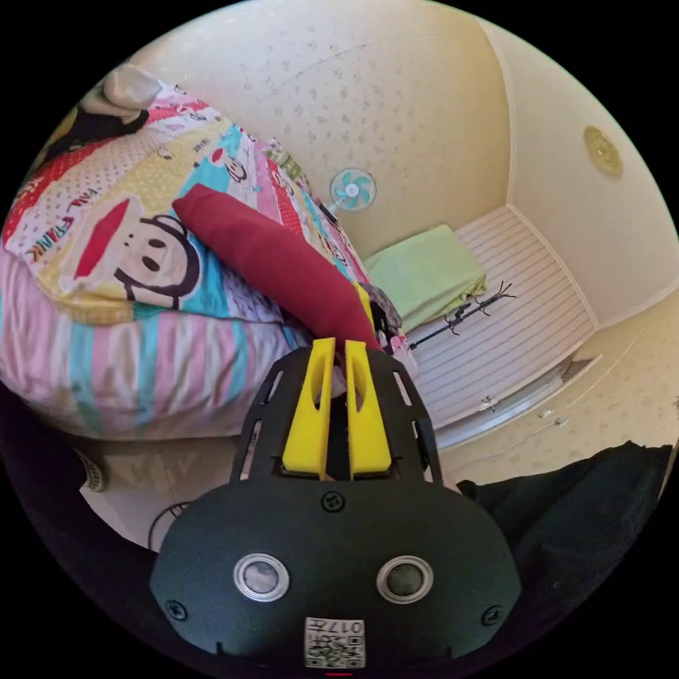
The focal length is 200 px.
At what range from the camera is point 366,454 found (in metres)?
0.065

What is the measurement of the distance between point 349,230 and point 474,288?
5.865ft

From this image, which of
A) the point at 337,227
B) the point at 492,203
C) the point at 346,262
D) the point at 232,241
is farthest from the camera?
the point at 492,203

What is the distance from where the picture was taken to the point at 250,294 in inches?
11.94

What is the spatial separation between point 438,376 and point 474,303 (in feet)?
3.663

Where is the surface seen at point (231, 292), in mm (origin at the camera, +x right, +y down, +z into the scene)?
(-167, -81, 268)

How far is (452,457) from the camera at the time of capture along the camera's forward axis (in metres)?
1.385

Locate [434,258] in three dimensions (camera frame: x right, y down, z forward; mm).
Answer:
(1213, -1163, 2330)

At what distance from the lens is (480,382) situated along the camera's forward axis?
2305 mm

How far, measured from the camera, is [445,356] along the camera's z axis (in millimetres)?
2583

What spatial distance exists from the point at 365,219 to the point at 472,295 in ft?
5.574

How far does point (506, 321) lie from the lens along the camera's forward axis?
84.91 inches

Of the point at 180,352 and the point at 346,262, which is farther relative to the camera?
the point at 346,262

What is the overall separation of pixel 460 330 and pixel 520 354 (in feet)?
3.025

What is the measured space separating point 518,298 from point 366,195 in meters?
2.412

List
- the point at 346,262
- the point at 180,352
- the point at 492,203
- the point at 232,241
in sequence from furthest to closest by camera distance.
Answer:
the point at 492,203
the point at 346,262
the point at 232,241
the point at 180,352

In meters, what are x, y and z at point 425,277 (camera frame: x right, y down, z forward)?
(1.048, -0.874, 2.323)

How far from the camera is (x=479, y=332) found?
2.357 meters

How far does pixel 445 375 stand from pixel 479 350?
585 millimetres

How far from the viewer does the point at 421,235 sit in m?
2.448

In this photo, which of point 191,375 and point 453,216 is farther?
point 453,216

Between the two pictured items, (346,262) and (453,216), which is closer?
(346,262)

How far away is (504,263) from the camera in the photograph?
2.194 metres
